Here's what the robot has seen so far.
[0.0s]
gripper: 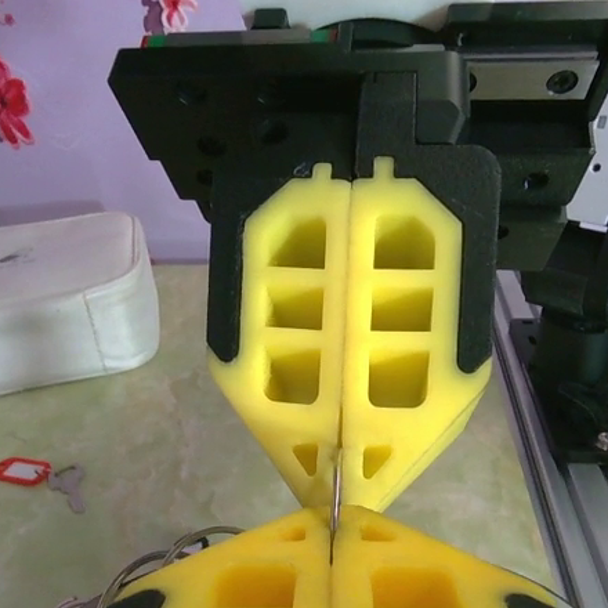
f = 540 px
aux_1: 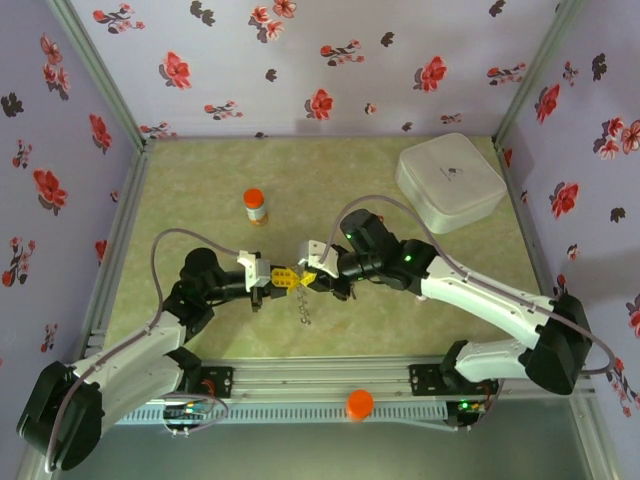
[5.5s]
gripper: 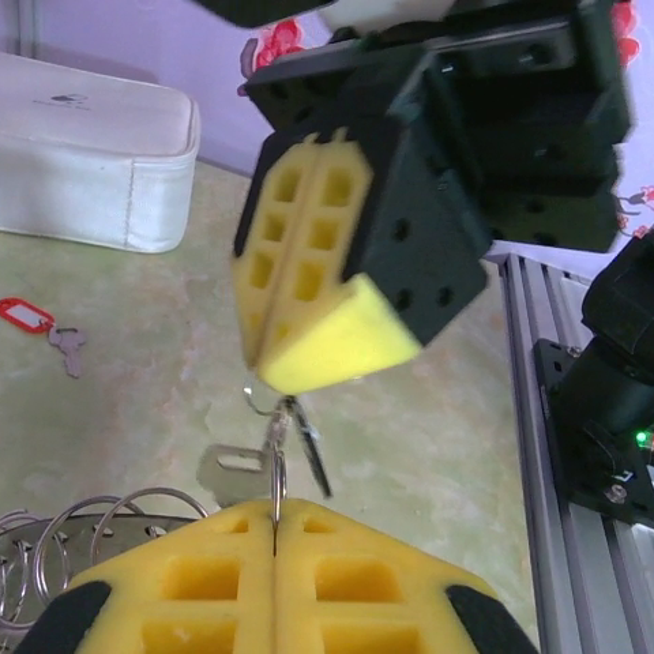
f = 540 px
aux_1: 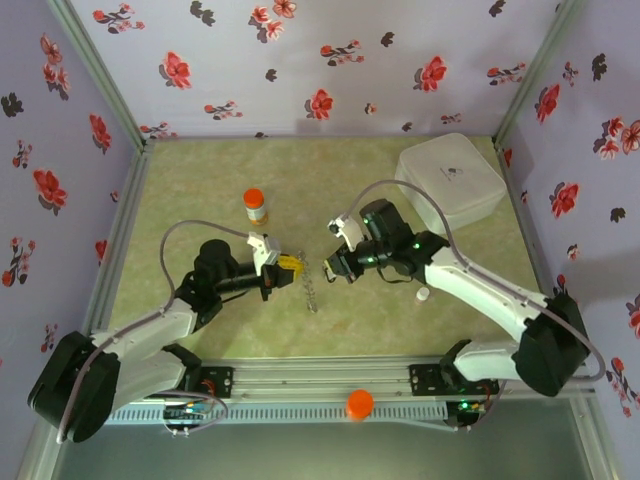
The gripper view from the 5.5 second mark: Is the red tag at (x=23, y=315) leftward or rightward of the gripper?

left

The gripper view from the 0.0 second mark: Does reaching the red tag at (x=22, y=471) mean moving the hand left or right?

left

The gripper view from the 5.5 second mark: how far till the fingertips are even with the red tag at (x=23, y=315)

27.1 cm

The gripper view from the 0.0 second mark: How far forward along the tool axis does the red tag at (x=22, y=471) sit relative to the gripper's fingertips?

23.1 cm

